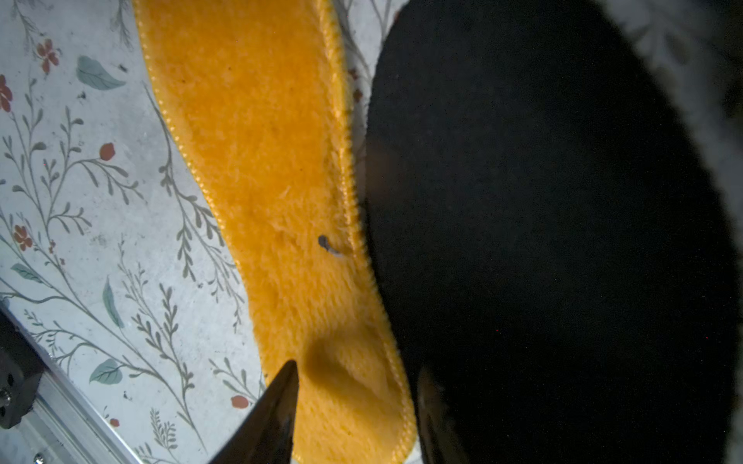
**Question:** Please state the horizontal and vertical adjustment that aligns the gripper's axis with the black insole.
**Answer:** For the TCP to aim directly at the black insole, the required in-plane correction is 5.4 cm right and 5.1 cm up.

**Question:** Please tell me the depth of the black insole as seen from the camera.
**Answer:** From the viewpoint of this photo, the black insole is 7.5 cm away.

